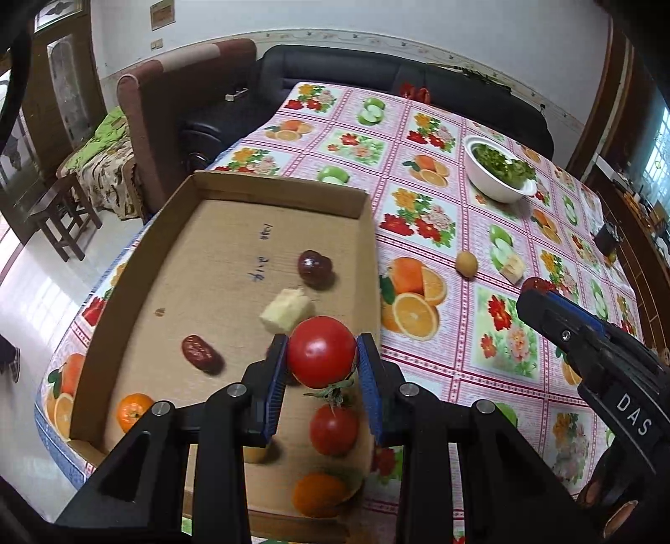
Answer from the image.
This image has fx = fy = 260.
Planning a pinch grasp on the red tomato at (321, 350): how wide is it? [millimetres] 31 millimetres.
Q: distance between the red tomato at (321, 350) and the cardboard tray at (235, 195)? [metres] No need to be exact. 0.24 metres.
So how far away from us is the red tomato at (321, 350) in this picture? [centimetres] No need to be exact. 10 centimetres.
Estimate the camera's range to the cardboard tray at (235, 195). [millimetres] 277 millimetres.
